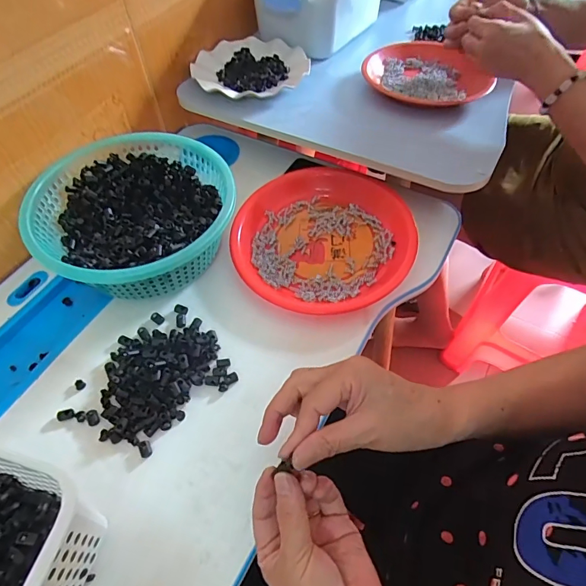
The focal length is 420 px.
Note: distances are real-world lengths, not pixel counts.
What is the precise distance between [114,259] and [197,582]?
13.19 inches

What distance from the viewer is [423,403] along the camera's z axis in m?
0.302

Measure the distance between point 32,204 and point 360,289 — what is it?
16.05 inches

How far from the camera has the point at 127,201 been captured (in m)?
0.567

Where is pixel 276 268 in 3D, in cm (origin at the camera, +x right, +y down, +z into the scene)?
(-2.1, -3.1, 53.4)

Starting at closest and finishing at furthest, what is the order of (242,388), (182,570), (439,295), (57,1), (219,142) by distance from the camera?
1. (182,570)
2. (242,388)
3. (57,1)
4. (219,142)
5. (439,295)

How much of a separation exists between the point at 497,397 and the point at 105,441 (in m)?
0.364

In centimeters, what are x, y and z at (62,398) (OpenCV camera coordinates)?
(-24.8, 11.3, 45.5)

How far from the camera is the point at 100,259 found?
0.495m

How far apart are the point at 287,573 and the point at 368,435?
10.3 cm

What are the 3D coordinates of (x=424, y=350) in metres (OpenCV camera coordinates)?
(0.364, 0.159, 1.168)

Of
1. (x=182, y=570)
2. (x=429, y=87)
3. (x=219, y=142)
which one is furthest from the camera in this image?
(x=219, y=142)

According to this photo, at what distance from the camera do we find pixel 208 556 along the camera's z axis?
1.203 ft

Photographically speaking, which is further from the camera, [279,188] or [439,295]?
[439,295]

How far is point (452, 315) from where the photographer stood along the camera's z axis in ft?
4.057

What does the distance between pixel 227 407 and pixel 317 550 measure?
0.178 metres

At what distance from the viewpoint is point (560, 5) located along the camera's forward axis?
70.5cm

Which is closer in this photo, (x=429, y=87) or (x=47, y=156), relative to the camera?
(x=47, y=156)

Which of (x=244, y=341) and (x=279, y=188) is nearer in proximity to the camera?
(x=244, y=341)

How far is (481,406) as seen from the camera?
315 millimetres

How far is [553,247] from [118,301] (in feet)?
2.269

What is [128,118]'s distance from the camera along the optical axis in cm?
64.6

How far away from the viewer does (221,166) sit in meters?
0.541
